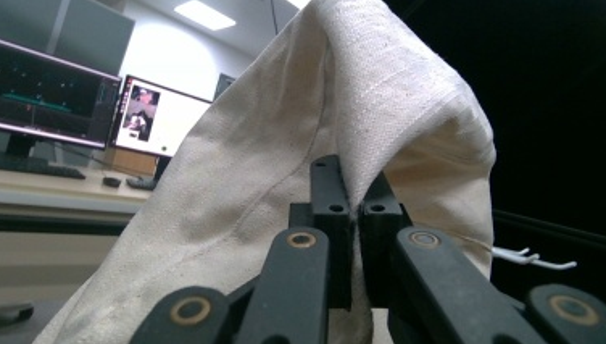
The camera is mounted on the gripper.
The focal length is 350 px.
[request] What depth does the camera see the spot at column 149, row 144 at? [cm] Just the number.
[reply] 181
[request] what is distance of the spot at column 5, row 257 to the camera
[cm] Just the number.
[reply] 118
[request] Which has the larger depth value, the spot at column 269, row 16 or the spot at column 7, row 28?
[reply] spot at column 269, row 16
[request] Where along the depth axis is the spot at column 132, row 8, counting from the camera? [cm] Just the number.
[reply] 417
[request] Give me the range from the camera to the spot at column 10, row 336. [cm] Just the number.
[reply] 149
